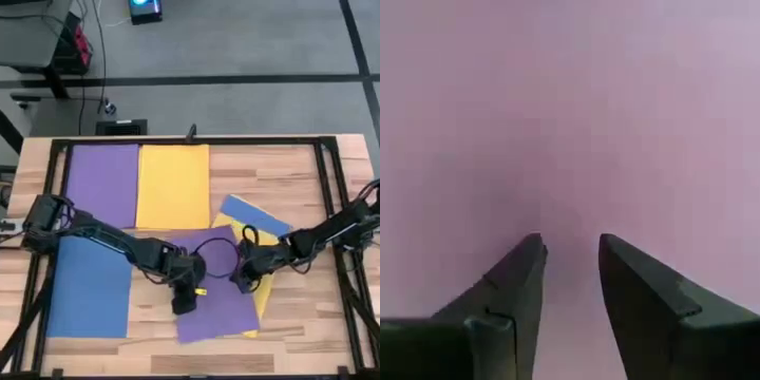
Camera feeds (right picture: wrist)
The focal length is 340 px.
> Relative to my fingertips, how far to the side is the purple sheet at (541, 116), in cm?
About 1.1 cm left, I think.
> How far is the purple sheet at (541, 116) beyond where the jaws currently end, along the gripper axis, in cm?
1.7 cm or so.
